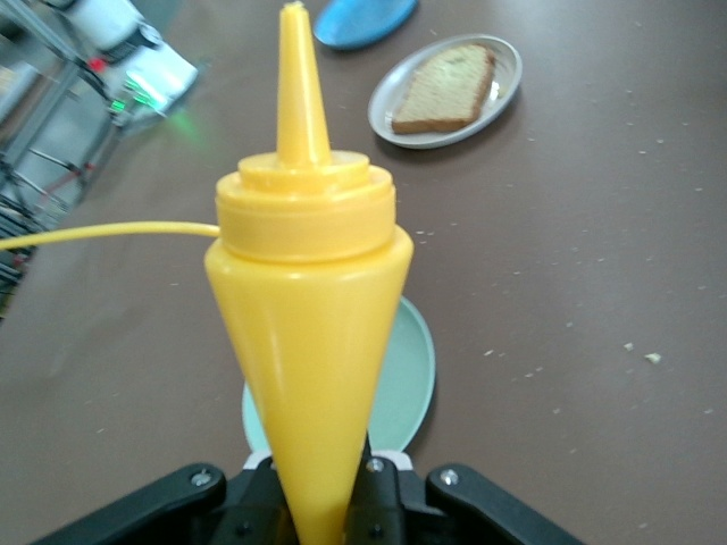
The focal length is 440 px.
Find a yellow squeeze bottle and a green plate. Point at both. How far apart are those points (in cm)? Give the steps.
Yellow squeeze bottle: pixel (307, 263), depth ≈ 8.1 cm
Green plate: pixel (404, 391), depth ≈ 39.2 cm
Difference in the image plane ≈ 11.5 cm
Depth difference = 39.2 - 8.1 = 31.1 cm
Distance = √(difference in the image plane² + depth difference²) = √(11.5² + 31.1²) = 33.2 cm
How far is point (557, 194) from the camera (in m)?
0.438
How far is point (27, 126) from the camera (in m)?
1.476
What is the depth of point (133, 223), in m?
0.772
